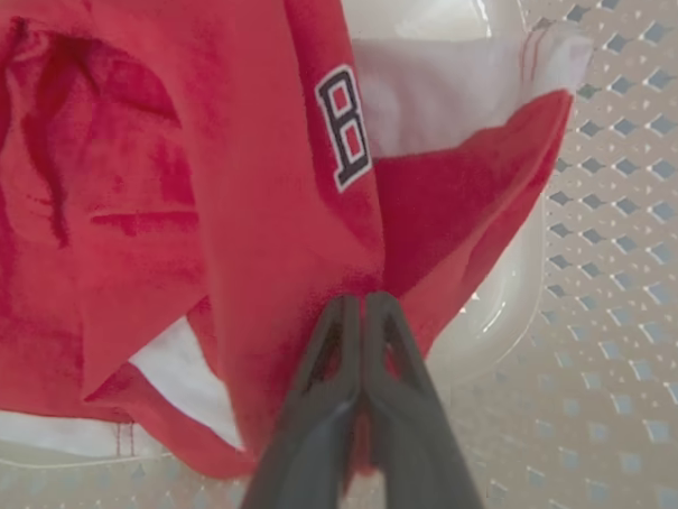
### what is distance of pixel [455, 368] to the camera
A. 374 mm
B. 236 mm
B.

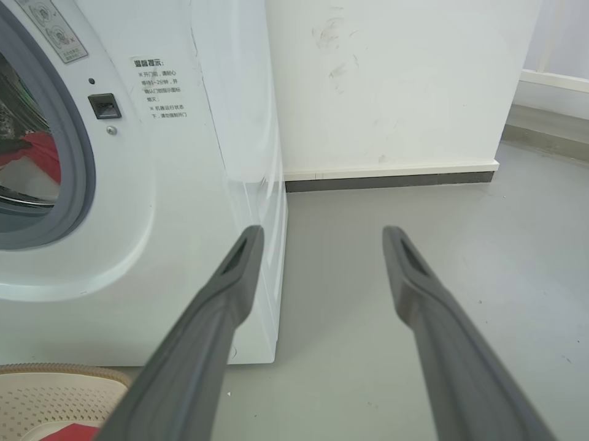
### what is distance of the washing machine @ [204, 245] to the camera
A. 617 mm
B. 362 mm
B.

